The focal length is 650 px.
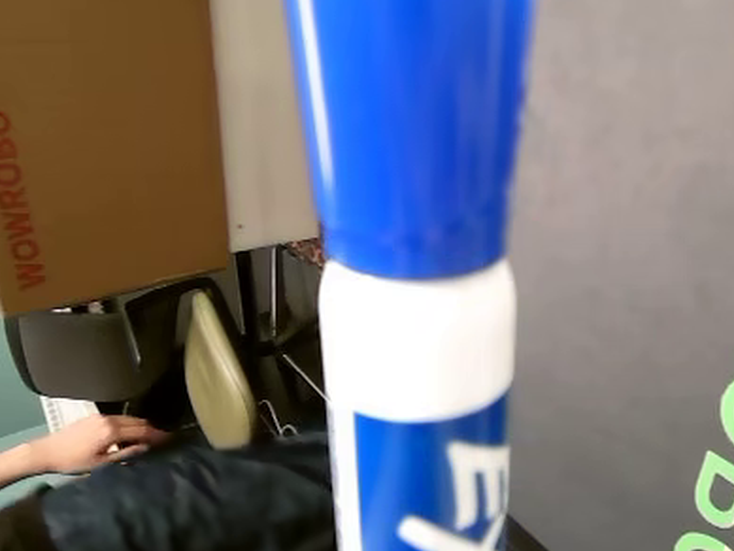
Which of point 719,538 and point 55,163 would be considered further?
point 55,163

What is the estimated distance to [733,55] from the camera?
22.0 centimetres

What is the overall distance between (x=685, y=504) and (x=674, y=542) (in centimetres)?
2.3

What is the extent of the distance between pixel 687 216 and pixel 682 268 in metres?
0.022

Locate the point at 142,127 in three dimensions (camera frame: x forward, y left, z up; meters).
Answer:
(0.750, 0.240, 0.160)

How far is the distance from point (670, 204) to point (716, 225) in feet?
0.069

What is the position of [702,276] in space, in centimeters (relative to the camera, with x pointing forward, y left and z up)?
(24.6, -13.2, 0.0)

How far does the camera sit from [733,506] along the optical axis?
0.255 metres

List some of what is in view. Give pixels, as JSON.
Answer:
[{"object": "blue marker", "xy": [416, 395]}]

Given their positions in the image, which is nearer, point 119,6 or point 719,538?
point 719,538

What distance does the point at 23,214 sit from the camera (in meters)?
0.733

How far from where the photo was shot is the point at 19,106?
0.681m

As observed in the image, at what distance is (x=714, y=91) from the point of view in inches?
8.96

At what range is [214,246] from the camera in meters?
0.867

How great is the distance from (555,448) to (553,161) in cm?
15.2

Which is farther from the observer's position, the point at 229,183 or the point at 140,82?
the point at 229,183

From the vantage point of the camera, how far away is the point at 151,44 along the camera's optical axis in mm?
714

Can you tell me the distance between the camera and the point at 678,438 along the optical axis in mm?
271
